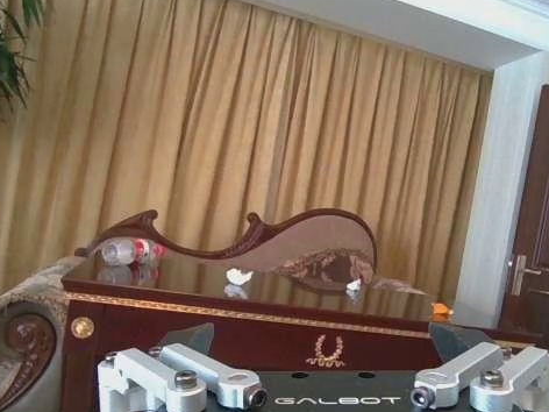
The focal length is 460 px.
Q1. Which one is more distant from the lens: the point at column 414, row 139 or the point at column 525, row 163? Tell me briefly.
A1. The point at column 414, row 139, I'd say.

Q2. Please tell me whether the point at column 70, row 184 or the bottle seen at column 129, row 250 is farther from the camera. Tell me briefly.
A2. Looks like the point at column 70, row 184.

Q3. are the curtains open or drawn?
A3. drawn shut

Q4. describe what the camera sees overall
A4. A glossy dark reddish-brown table with gold trim stands in front of a carved, upholstered sofa and long tan curtains. A clear plastic bottle, some crumpled white bits and a small orange item sit on the tabletop. Two silver gripper mechanisms and a black body marked GALBOT are visible along the bottom edge.

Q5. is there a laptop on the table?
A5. no, no laptop there

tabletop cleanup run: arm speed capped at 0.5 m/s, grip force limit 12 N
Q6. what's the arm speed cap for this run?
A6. 0.5 m/s

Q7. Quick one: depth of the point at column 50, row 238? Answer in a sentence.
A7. The camera is 9.5 ft from the point at column 50, row 238.

